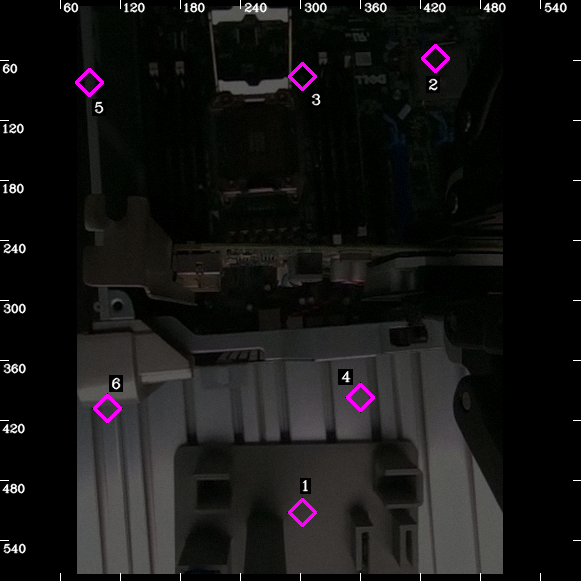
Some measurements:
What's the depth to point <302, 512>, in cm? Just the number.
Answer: 39.1
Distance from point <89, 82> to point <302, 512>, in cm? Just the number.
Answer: 35.2
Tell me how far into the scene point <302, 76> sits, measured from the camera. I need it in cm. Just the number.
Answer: 39.0
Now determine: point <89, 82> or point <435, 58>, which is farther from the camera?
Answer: point <435, 58>
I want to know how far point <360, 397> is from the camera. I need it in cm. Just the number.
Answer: 40.1
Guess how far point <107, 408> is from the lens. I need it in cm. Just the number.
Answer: 38.9
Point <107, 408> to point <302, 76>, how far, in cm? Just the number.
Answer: 32.5
